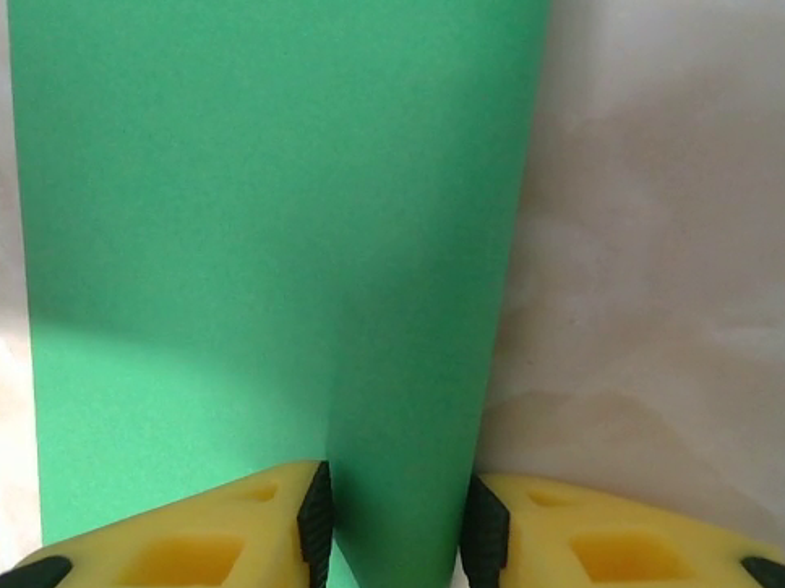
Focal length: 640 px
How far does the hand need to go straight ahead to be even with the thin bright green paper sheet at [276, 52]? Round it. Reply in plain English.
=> Roughly 2 centimeters ahead of the tips.
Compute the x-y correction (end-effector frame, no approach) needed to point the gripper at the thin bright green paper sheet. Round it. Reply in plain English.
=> 2 centimeters left and 6 centimeters up, then it's aligned.
